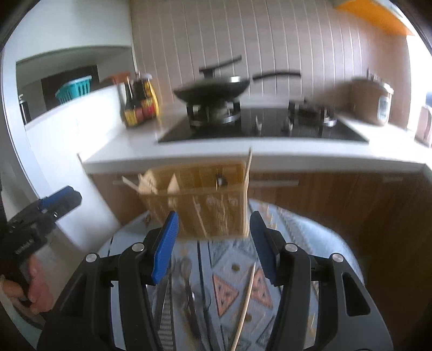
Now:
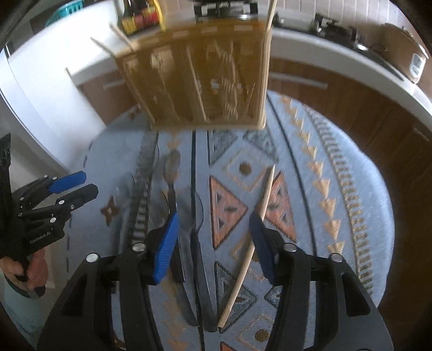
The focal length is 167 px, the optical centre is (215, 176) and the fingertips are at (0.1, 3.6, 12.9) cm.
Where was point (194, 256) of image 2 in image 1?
[206, 323]
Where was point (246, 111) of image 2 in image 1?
[234, 227]
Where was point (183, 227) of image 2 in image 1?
[197, 306]
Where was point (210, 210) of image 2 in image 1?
[214, 295]
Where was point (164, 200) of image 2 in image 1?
[182, 291]
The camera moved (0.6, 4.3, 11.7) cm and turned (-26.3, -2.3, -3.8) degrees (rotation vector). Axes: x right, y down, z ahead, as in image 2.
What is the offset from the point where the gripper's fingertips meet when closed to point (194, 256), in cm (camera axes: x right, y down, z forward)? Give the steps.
In image 1: (206, 323)
Lens distortion: too large to triangulate
Depth by eye ≈ 16.3 cm
Right of the camera ≈ -2.3 cm
Down from the camera ≈ 8.7 cm
From the fingertips = (right, down, depth) − fingertips = (-2.3, 8.7, 16.3) − (0.1, 3.6, 12.9) = (-2.4, 5.1, 3.4) cm
Between the fingers? no
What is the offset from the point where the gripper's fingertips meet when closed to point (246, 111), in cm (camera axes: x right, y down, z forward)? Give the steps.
In image 1: (234, 227)
Lens distortion: too large to triangulate
Depth by eye ≈ 20.7 cm
Right of the camera ≈ 4.2 cm
Down from the camera ≈ -8.6 cm
From the fingertips = (right, down, depth) − fingertips = (4.2, -8.6, 20.7) − (0.1, 3.6, 12.9) = (4.1, -12.2, 7.8) cm
Between the fingers? no
